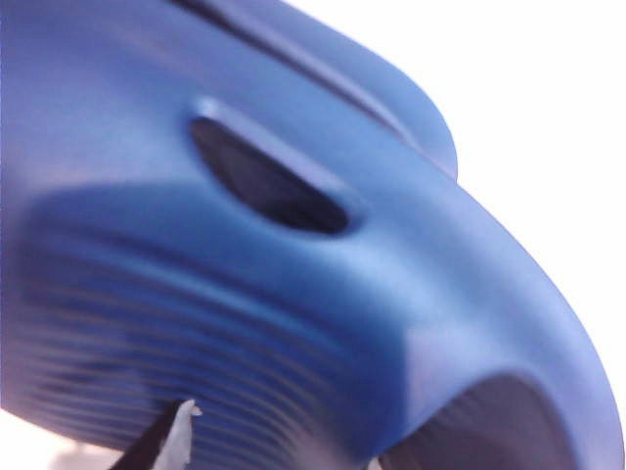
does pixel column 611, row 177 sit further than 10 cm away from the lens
Yes.
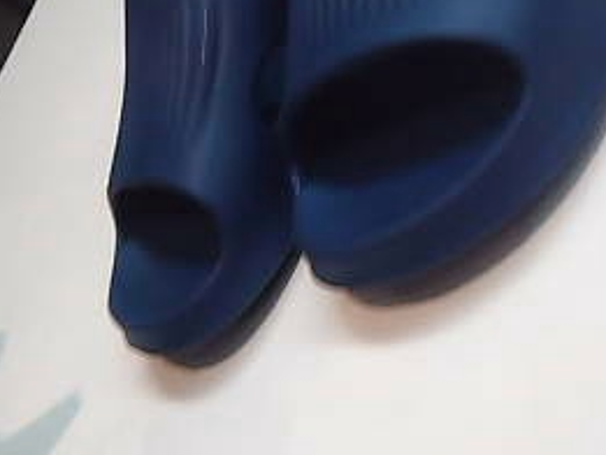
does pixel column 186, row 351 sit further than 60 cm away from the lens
No.
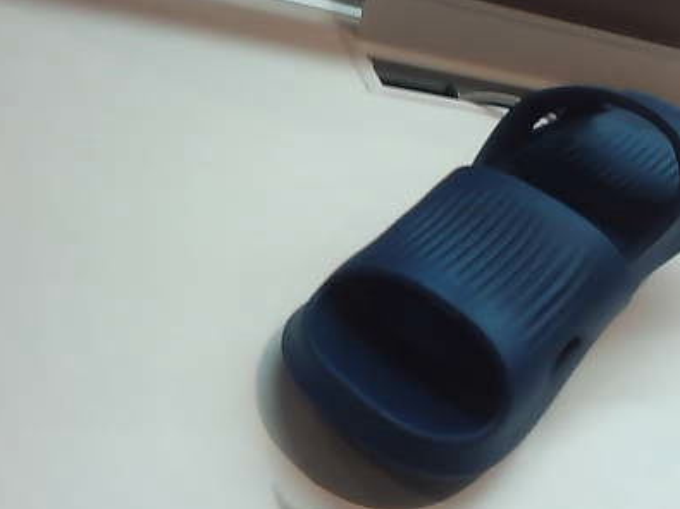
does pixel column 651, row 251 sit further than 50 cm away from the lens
No.
